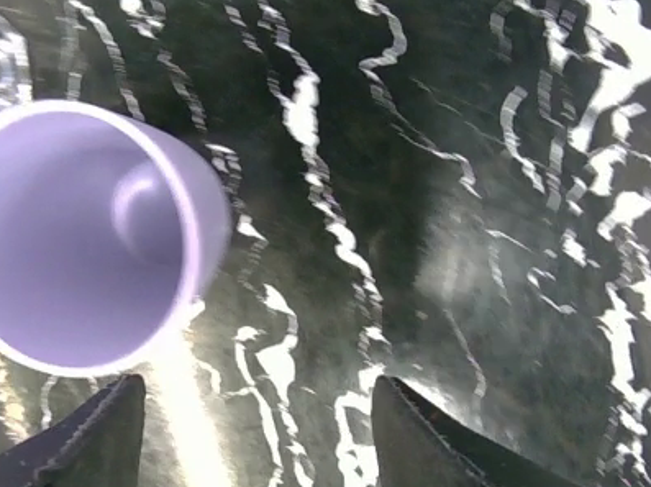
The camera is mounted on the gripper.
Seen from the camera, which is farther off, the spot at [325, 135] or the lavender cup at [69, 236]? The spot at [325, 135]
Seen from the camera, which is farther off, the spot at [318, 184] or the spot at [84, 174]? The spot at [318, 184]
Estimate how far the spot at [423, 89] lies from the lavender cup at [69, 236] in the physical scene. 15.1 cm
